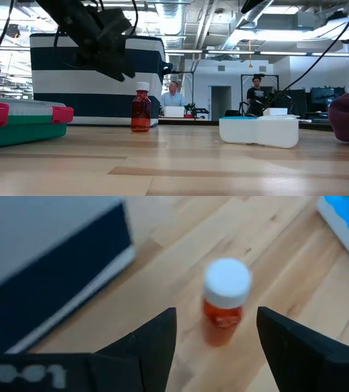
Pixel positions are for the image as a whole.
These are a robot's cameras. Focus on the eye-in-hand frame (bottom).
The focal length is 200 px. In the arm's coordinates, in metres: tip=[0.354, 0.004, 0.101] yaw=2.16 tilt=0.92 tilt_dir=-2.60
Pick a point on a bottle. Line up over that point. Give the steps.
Bottle: pixel (225, 299)
Where the gripper would land: (204, 359)
Offset right in the image ≈ 0.006 m
Offset up in the image ≈ 0.014 m
Image right, in the arm's axes = (cos(yaw), sin(yaw)) = (cos(2.16), sin(2.16)) = (-0.556, 0.831)
Image up, in the arm's axes = (-sin(yaw), cos(yaw)) = (-0.831, -0.556)
Move = offset right × image right + offset up × image up = 0.006 × (-0.556, 0.831) + 0.014 × (-0.831, -0.556) = (-0.015, -0.003) m
New position = tip + move = (0.354, 0.004) + (-0.015, -0.003) = (0.339, 0.001) m
Length of the move = √((-0.015)² + (-0.003)²) = 0.015 m
Already lined up (within 0.02 m)? 0.015 < 0.02, so yes
